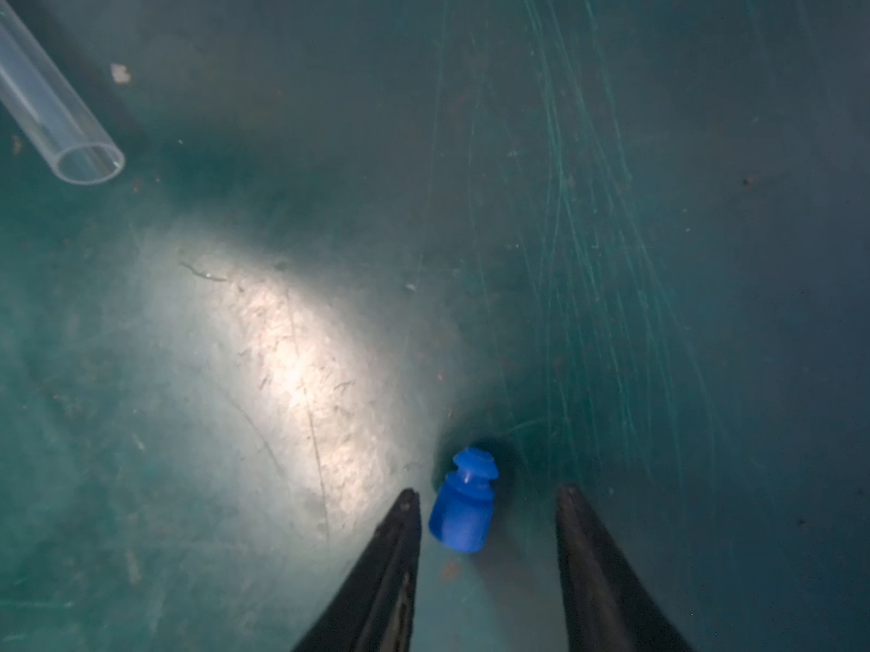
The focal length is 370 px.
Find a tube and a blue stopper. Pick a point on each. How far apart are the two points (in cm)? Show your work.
Tube: pixel (72, 141), depth ≈ 11.0 cm
Blue stopper: pixel (460, 519), depth ≈ 9.5 cm
Gap across the image ≈ 15.3 cm
Depth gap = 11.0 - 9.5 = 1.5 cm
Total distance = sqrt(gap across the image^2 + depth gap^2) = sqrt(15.3^2 + 1.5^2) = 15.4 cm
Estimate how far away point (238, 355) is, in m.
0.109
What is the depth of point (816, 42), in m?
0.100
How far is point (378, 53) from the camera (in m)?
0.105
